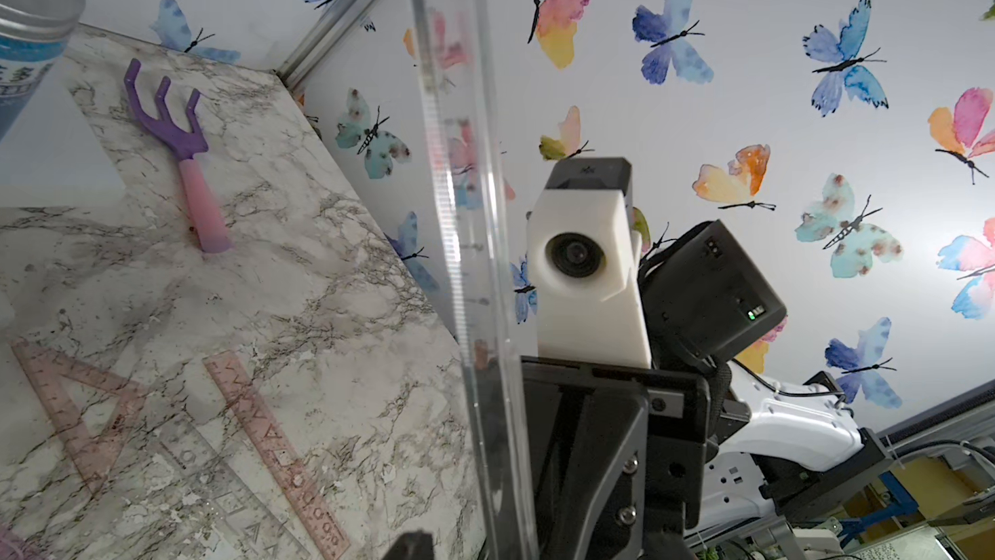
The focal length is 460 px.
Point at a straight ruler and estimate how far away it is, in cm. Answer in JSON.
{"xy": [275, 450], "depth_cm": 42.5}
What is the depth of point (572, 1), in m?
0.705
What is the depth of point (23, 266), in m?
0.333
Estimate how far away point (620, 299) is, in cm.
14.8
